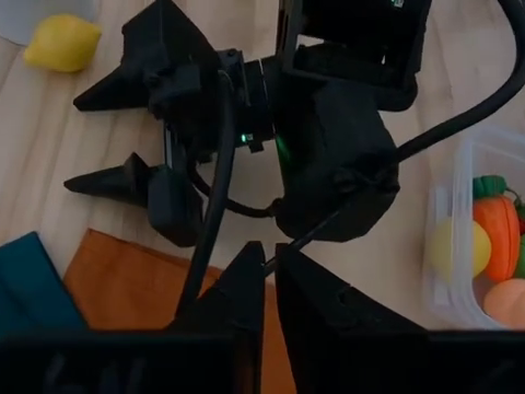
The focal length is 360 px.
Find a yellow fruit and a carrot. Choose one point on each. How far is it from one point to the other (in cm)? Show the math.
Yellow fruit: pixel (61, 48), depth ≈ 28.3 cm
Carrot: pixel (496, 218), depth ≈ 29.0 cm
Gap across the image ≈ 38.1 cm
Depth gap = 29.0 − 28.3 = 0.7 cm
Total distance = √(gap across the image² + depth gap²) = √(38.1² + 0.7²) = 38.1 cm
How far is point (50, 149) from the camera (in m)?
0.281
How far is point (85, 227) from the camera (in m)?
0.264
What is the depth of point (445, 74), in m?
0.406
